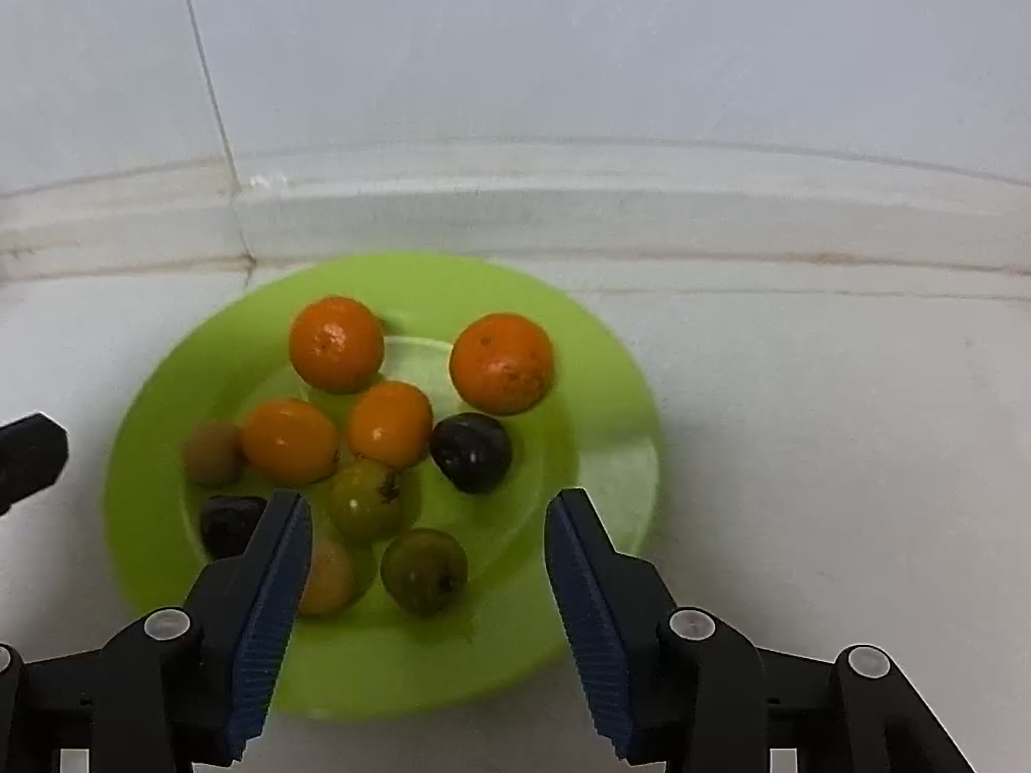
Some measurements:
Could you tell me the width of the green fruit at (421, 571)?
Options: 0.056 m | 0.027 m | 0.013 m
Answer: 0.027 m
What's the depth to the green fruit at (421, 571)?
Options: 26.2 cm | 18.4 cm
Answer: 18.4 cm
